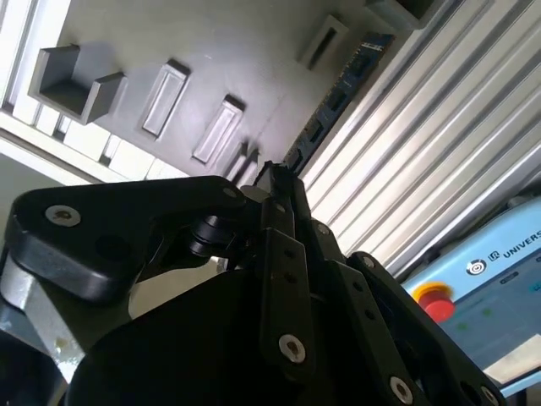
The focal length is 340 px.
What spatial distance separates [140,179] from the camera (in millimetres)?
291

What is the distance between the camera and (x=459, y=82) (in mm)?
256

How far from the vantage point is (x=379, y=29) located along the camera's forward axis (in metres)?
0.232

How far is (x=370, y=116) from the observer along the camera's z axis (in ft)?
0.879

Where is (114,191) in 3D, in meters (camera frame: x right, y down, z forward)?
(-0.039, -0.003, 0.084)

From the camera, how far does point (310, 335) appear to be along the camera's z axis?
69 millimetres

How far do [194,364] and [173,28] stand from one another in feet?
0.761

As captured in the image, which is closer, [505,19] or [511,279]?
[505,19]

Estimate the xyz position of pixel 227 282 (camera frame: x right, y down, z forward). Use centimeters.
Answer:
(-1.0, 2.0, 8.3)

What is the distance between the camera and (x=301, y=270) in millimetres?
88

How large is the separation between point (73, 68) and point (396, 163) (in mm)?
264

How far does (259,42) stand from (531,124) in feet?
0.754

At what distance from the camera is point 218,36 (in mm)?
232

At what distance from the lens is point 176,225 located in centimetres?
9.0

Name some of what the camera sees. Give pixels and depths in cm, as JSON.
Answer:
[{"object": "grey holder tray", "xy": [212, 51], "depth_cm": 23.7}, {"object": "red button", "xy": [436, 306], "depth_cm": 29.8}]

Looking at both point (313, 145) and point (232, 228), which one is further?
point (313, 145)

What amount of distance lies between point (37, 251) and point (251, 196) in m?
0.074

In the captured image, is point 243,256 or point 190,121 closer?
point 243,256
